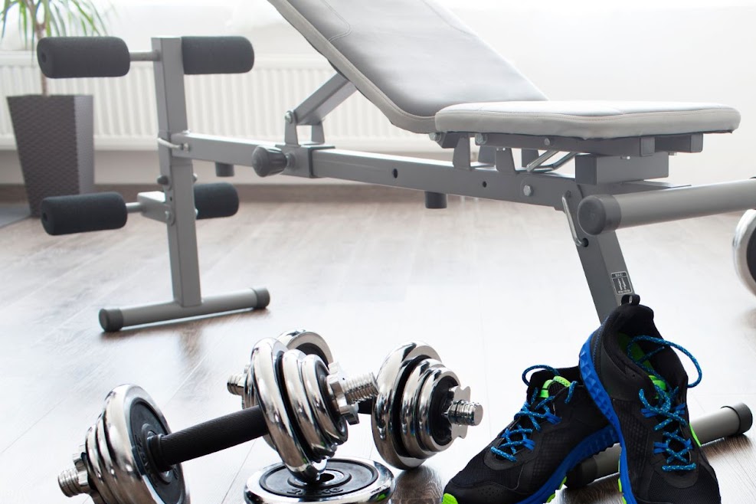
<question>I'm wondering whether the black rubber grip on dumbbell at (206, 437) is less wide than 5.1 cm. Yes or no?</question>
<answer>yes</answer>
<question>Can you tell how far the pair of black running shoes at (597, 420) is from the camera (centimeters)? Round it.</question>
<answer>about 184 cm</answer>
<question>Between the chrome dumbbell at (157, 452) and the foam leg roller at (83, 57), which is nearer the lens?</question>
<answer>the chrome dumbbell</answer>
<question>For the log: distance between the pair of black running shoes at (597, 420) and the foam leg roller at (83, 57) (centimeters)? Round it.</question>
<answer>about 114 cm</answer>
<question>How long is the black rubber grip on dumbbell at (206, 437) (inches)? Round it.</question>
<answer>about 5 in</answer>
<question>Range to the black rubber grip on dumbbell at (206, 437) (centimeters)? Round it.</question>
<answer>about 170 cm</answer>
